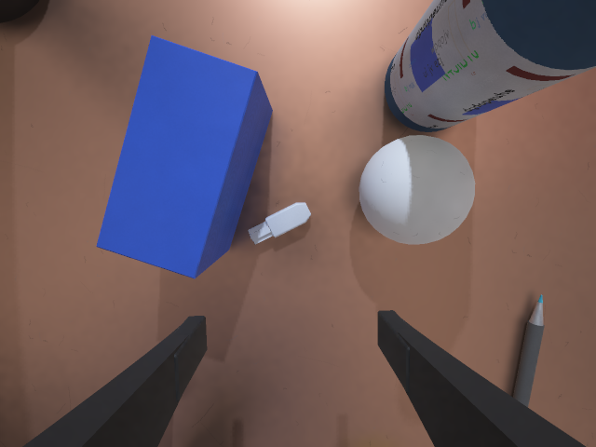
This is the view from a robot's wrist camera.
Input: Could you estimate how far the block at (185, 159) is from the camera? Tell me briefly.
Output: Measured from the camera, the block at (185, 159) is 0.152 m away.
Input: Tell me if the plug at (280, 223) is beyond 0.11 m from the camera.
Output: Yes
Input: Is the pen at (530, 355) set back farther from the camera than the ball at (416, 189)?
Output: Yes
